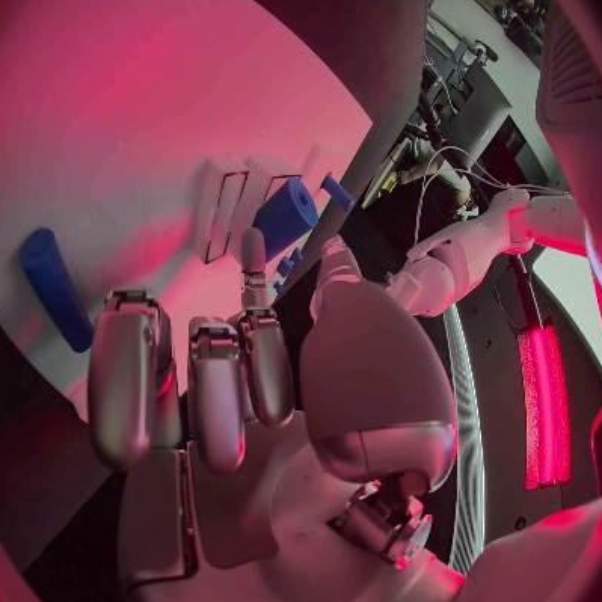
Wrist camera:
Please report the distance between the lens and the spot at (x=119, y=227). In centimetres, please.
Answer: About 7cm.
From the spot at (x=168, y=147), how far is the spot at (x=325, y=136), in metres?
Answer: About 0.16m.
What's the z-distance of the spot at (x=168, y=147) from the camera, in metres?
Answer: About 0.06m.
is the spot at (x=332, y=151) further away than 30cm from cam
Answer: Nope.
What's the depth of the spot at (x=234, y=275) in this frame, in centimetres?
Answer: About 21cm.
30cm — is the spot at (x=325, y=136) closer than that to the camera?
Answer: Yep.
